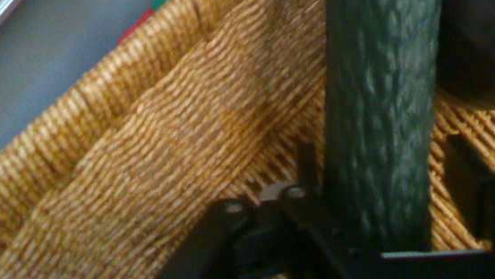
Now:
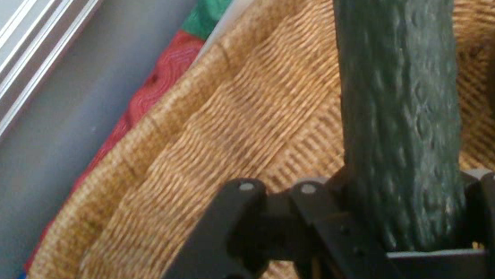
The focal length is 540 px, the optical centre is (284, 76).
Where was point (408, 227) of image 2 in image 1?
moved
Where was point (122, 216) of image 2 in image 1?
[37, 230]
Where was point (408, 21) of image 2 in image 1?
moved
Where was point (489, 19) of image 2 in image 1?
out of view
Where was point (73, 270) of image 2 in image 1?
out of view
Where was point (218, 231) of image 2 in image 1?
on the gripper
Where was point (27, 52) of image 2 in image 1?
out of view
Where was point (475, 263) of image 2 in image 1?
on the gripper
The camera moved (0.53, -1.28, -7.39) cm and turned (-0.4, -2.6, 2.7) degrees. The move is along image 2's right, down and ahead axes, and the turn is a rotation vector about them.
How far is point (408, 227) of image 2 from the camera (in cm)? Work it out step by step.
Match in image 1: it moved, so can't triangulate
Depth ≈ 12.9 cm
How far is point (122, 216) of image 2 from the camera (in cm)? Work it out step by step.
Match in image 1: (37, 230)
Lens distortion: small
Without the rotation = (37, 230) rotated by (0.4, 2.6, -2.7) degrees = (74, 234)
Shift in x = 74 − 122 = -48 px
Pixels from centre = 74 − 284 = -210 px
Depth = (focal length × move right − pixels from centre × move ahead) ÷ shift = (540 × 0.53 − (-210) × (-7.39)) ÷ (-48) = (286.2 − 1551.9) ÷ (-48) = -1265.7 ÷ (-48) = 26.4 cm
